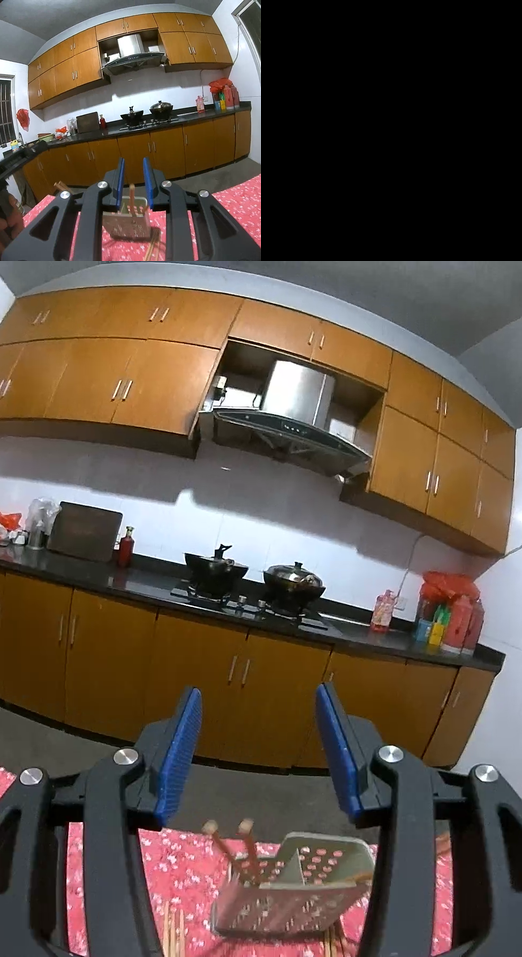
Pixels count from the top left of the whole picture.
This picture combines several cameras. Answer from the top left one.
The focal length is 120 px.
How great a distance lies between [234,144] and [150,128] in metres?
1.221

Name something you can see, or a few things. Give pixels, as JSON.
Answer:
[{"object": "red flowery cloth", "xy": [244, 204]}]

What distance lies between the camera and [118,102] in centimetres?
191.0

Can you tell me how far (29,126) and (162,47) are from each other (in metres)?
2.626

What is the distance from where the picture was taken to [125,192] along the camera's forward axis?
143.3 cm

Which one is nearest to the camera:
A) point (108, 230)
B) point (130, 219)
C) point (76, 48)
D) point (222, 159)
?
point (130, 219)

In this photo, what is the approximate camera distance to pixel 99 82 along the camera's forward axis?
5.450 feet

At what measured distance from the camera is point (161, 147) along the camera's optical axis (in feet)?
4.484

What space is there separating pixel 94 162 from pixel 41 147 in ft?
4.679

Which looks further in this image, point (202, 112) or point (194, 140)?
point (202, 112)

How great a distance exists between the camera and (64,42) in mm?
1460

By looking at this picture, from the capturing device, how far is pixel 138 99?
6.112 ft

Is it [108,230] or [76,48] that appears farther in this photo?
[76,48]

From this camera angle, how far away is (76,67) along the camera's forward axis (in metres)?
1.518

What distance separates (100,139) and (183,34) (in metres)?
1.864

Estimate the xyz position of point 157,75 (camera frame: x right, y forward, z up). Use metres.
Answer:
(0.412, 1.764, 0.870)

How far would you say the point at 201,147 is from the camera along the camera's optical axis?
51.41 inches

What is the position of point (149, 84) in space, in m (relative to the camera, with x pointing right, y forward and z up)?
(0.288, 1.806, 0.708)
